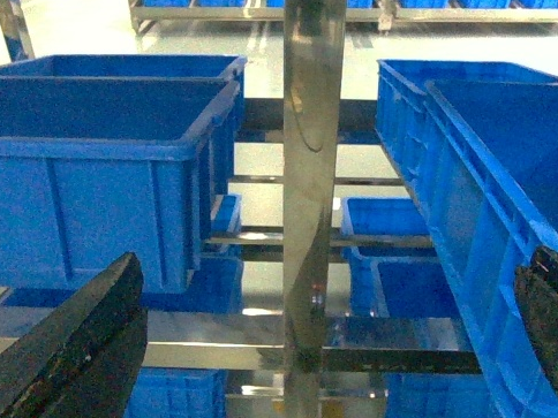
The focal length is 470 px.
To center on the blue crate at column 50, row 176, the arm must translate left.
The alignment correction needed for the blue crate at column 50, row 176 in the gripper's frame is 9.5 in left and 6.8 in down.
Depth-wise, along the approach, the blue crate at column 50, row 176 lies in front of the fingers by 11.6 in.
